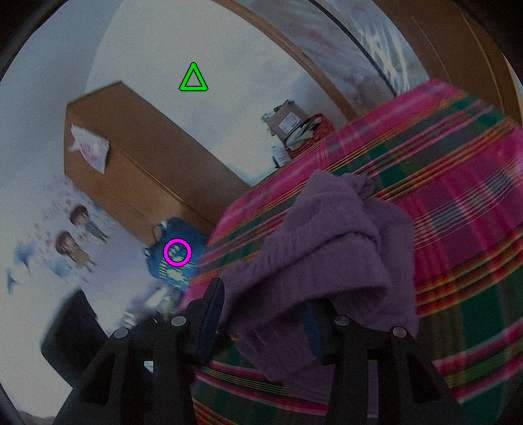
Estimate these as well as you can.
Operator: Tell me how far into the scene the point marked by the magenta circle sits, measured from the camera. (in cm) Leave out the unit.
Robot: 81.9
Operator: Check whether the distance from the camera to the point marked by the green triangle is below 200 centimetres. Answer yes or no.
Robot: yes
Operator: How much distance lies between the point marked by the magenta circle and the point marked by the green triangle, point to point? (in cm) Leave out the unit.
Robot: 116.0
